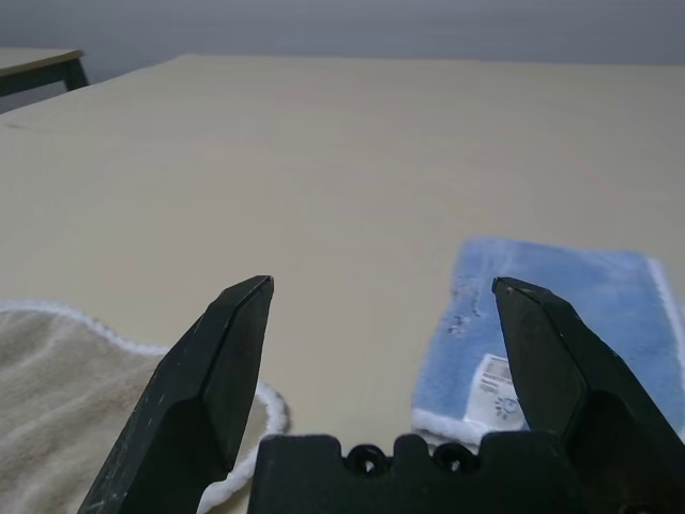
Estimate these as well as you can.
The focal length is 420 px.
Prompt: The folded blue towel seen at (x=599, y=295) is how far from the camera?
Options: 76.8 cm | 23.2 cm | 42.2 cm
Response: 23.2 cm

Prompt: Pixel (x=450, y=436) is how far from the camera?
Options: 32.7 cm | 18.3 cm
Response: 18.3 cm

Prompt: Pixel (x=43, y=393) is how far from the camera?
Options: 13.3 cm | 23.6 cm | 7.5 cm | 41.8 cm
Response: 23.6 cm

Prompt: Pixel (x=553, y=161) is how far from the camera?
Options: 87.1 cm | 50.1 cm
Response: 50.1 cm

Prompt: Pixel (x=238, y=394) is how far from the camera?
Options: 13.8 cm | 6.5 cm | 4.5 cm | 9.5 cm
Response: 9.5 cm

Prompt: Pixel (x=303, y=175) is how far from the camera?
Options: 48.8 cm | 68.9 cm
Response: 48.8 cm

